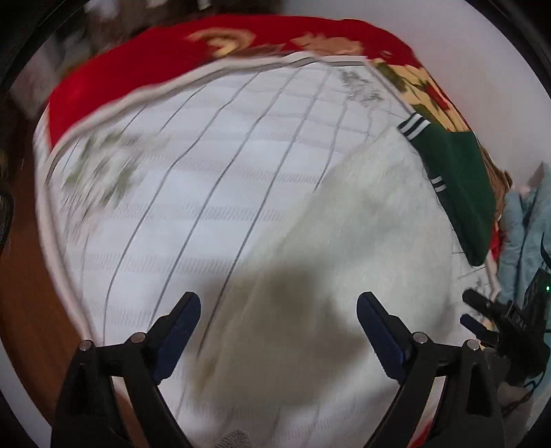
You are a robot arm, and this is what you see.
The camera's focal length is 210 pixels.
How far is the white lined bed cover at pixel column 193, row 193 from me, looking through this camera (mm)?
200 mm
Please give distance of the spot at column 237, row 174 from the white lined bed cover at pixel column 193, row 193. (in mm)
52 mm
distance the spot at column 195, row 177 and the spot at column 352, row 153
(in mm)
203 mm
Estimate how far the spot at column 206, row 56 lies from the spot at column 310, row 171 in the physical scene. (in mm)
268 mm
